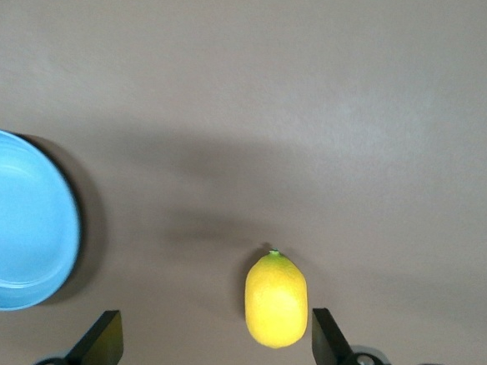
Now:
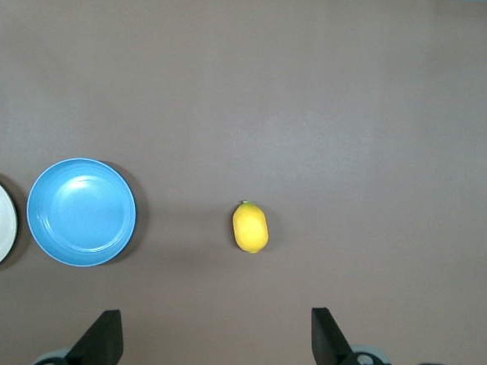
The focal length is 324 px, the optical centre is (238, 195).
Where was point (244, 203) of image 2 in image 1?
[272, 256]
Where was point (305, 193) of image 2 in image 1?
[388, 250]
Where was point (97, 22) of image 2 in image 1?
out of view
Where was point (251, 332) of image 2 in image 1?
out of view
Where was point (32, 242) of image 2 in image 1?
out of view
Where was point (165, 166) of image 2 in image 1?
[142, 160]
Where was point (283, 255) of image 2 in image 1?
hidden
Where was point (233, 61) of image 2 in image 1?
out of view
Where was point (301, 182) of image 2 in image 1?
[384, 229]
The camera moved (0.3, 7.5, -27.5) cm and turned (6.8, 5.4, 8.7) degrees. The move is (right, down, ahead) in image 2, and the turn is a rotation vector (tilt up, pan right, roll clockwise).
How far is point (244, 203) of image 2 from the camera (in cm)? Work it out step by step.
Match in image 1: (272, 256)
Lens distortion: small
Corrected for the turn = (272, 256) rotated by (-6.8, -5.4, -8.7) degrees = (254, 293)
Parallax in y = 293 - 203 = 90 px
Pixels from centre = 293 - 195 = 98 px
Depth = (focal length * move down - pixels from centre * move ahead) / parallax = (324 * 7.5 - 98 * (-27.5)) / 90 = (2430 - (-2695)) / 90 = 5125 / 90 = 56.9 cm
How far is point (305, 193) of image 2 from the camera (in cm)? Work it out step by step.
Match in image 1: (388, 250)
Lens distortion: small
Corrected for the turn = (388, 250) rotated by (-6.8, -5.4, -8.7) degrees = (365, 266)
Parallax in y = 266 - 193 = 73 px
Pixels from centre = 266 - 195 = 71 px
Depth = (focal length * move down - pixels from centre * move ahead) / parallax = (324 * 7.5 - 71 * (-27.5)) / 73 = (2430 - (-1952.5)) / 73 = 4382.5 / 73 = 60.0 cm
